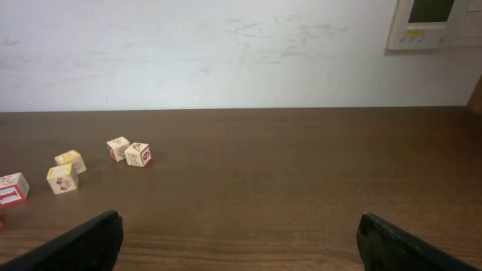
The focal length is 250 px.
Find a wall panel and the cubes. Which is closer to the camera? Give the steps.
Wall panel: at (432, 22), depth: about 49.2 cm
Cubes: at (138, 155), depth: about 40.7 cm
Compare the depths: 40.7 < 49.2
Closer: cubes
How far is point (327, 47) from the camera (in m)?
0.541
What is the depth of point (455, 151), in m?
0.441
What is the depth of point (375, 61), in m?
0.550
